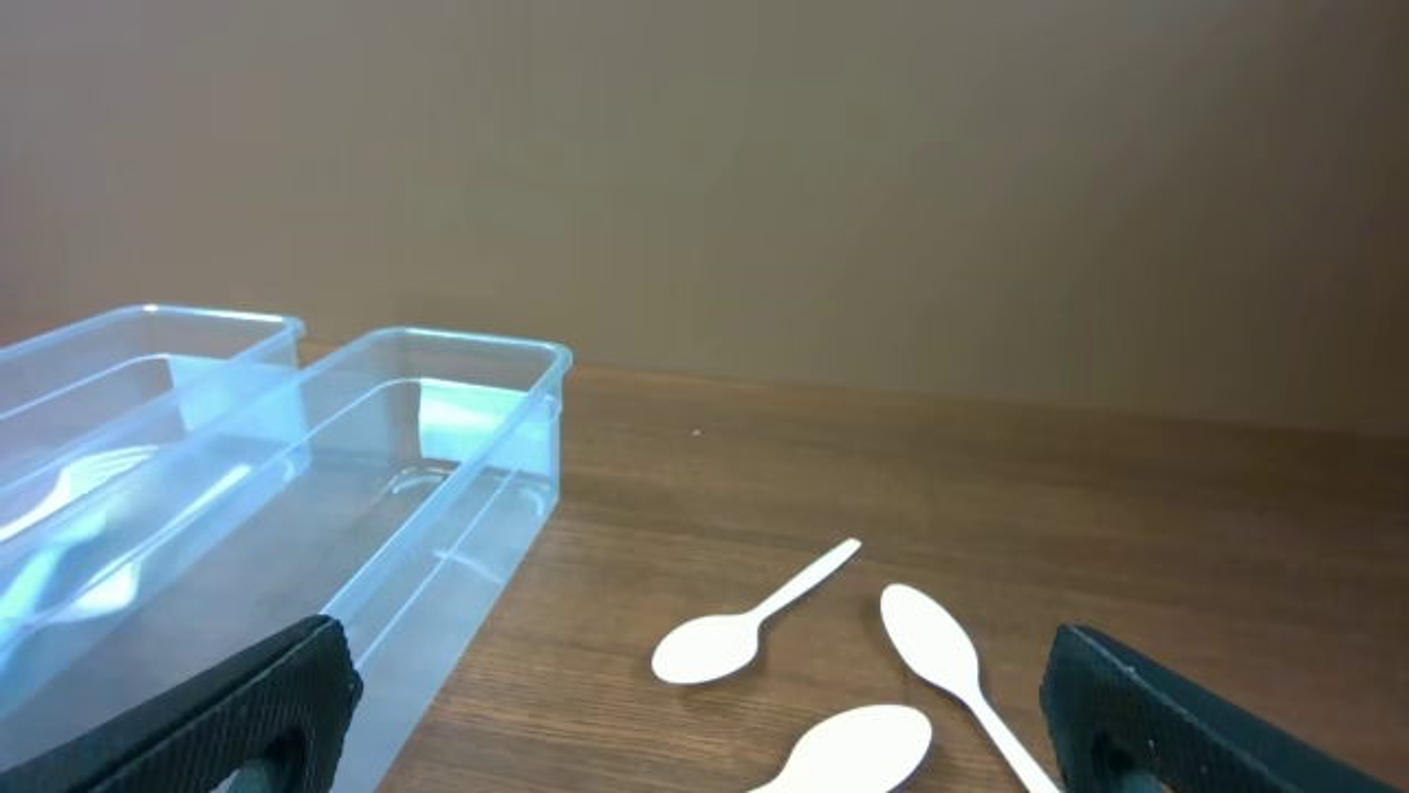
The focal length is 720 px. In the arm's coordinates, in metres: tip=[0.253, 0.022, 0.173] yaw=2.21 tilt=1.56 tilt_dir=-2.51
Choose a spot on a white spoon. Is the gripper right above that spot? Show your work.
White spoon: pixel (707, 648)
Spot straight below the gripper: below the image
Error right in the image ≈ 0.013 m
Error up in the image ≈ 0.183 m
Image right, in the arm's axes = (cos(yaw), sin(yaw)) = (cos(2.21), sin(2.21)) = (-0.597, 0.803)
Image up, in the arm's axes = (-sin(yaw), cos(yaw)) = (-0.803, -0.597)
Move = error right × image right + error up × image up = 0.013 × (-0.597, 0.803) + 0.183 × (-0.803, -0.597) = (-0.155, -0.099) m
Target = tip + move = (0.253, 0.022) + (-0.155, -0.099) = (0.098, -0.077) m
Distance to move = √((-0.155)² + (-0.099)²) = 0.184 m
Lined up (within 0.02 m)? 0.184 ≥ 0.02, so no
